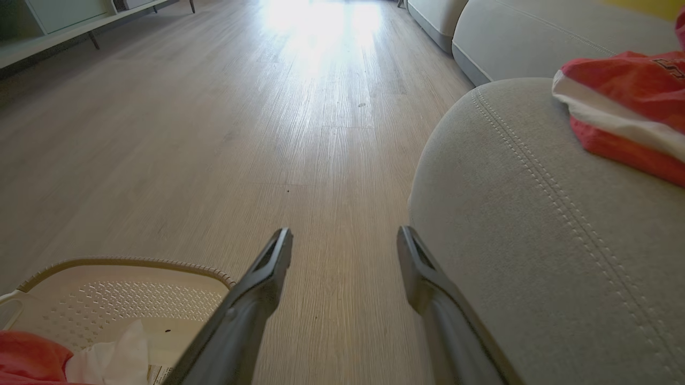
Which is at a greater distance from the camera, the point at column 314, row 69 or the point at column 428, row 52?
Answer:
the point at column 428, row 52
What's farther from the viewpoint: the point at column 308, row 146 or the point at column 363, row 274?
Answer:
the point at column 308, row 146
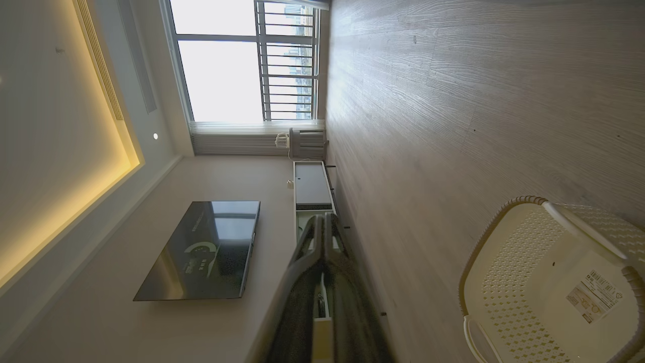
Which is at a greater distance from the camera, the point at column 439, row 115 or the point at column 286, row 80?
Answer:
the point at column 286, row 80
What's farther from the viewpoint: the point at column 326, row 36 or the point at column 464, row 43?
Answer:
the point at column 326, row 36
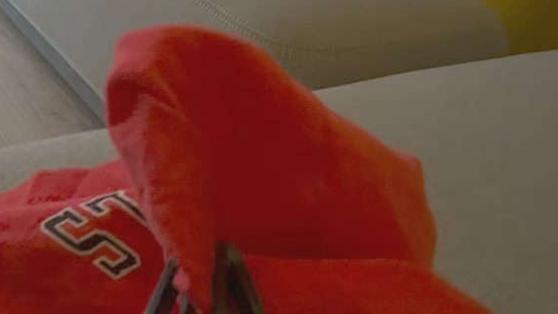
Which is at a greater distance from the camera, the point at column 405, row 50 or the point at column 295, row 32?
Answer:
the point at column 405, row 50
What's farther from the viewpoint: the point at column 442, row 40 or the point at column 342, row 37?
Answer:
the point at column 442, row 40
